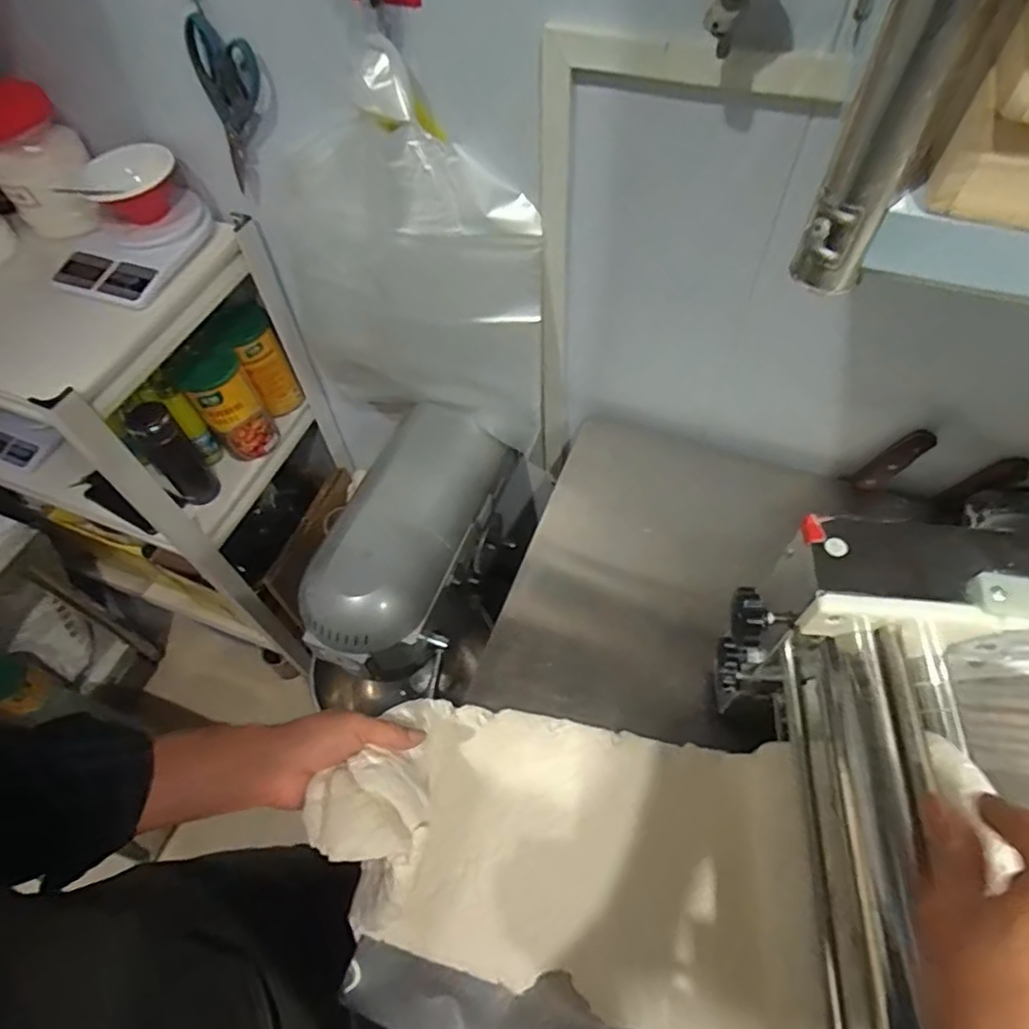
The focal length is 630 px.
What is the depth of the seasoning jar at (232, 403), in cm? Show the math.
Opposite edges: (195, 351), (258, 459)
Actual span ≈ 21.4 cm
Apparent span = √((258 − 195)² + (459 − 351)²) = 125 px
Depth = focal length × actual span / apparent span = 630 × 21.4 / 125 = 107.9 cm
